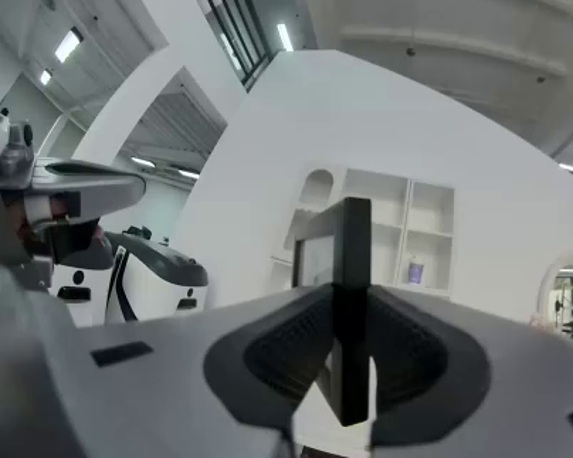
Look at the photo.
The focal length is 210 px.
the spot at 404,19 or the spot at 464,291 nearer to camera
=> The spot at 464,291
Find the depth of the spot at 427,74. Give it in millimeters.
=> 3027 millimetres
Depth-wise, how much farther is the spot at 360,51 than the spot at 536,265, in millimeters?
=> 2597 millimetres
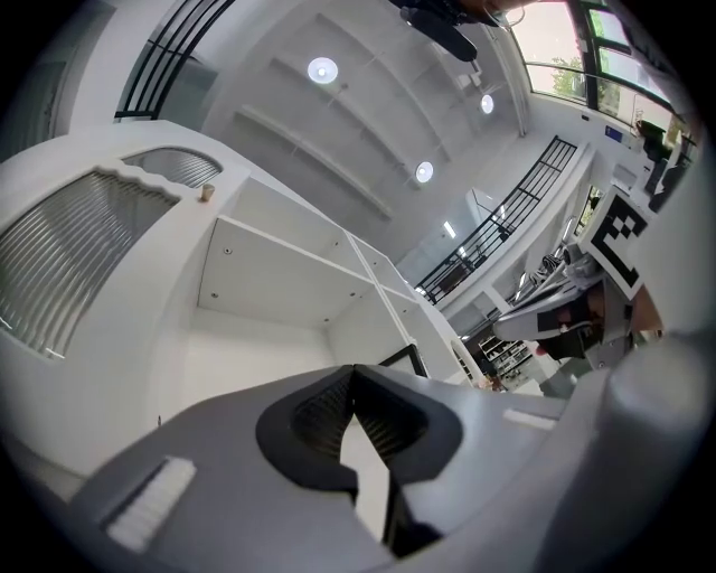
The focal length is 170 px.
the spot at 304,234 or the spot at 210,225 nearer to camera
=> The spot at 210,225
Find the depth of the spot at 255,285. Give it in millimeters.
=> 331 millimetres
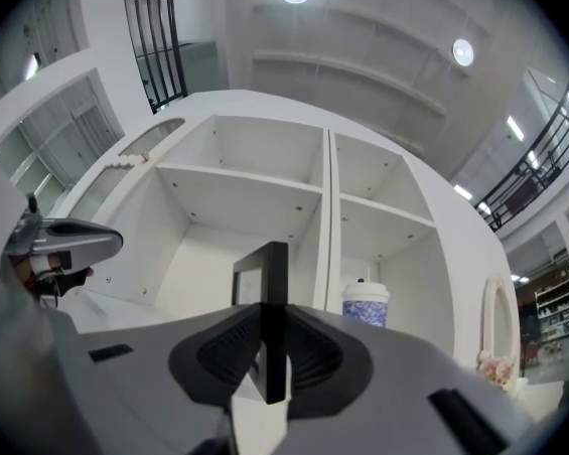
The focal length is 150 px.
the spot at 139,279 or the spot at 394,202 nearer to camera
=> The spot at 139,279
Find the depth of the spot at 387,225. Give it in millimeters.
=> 309 millimetres
